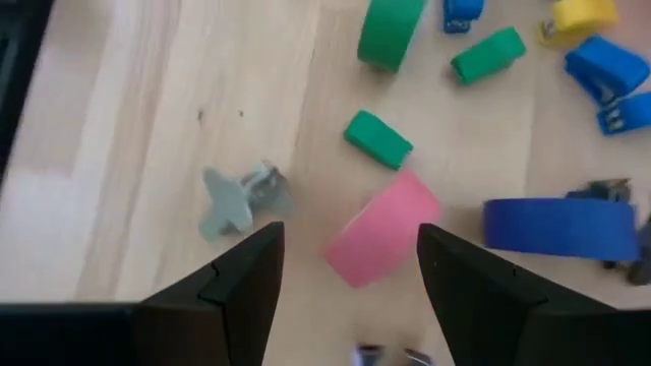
[INFO] distance the blue tape roll at (556, 227) to the pink roll at (373, 245) (centimeters): 8
